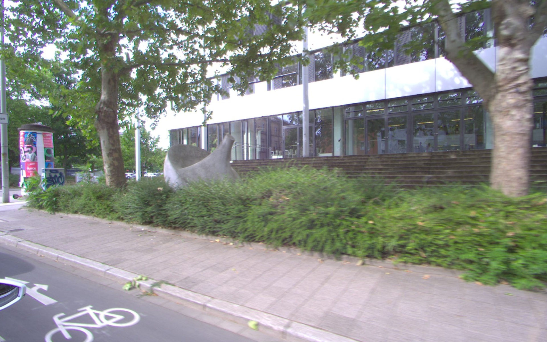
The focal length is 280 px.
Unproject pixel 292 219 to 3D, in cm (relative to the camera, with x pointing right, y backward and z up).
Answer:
(31, -470, -70)

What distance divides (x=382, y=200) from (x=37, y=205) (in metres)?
12.8

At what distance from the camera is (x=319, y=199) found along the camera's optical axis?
4.66 m

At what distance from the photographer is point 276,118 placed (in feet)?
78.7

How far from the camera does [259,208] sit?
5324 mm

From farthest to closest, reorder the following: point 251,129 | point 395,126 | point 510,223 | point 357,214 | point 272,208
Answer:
point 395,126 > point 251,129 > point 272,208 > point 357,214 > point 510,223

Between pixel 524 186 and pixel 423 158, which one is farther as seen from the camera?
pixel 423 158

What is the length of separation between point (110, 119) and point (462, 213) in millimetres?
9434

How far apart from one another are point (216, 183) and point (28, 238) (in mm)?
4459

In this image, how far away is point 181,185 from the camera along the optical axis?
288 inches

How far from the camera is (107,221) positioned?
807 cm

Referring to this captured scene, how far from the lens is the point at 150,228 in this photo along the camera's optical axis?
699cm

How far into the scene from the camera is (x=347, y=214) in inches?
178

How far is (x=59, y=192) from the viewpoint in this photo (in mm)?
10120

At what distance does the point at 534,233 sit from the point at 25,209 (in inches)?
590

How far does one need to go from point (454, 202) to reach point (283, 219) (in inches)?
107

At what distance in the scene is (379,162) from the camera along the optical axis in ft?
38.8

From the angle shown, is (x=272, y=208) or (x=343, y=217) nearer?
(x=343, y=217)

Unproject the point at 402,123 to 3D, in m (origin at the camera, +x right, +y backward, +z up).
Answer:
(12.19, -26.60, 4.79)

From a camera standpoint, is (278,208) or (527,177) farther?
(278,208)

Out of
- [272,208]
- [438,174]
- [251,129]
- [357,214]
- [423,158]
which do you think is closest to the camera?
[357,214]

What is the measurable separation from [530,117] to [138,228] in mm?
7883

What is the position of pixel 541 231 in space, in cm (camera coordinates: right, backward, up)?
(308, -321, -62)
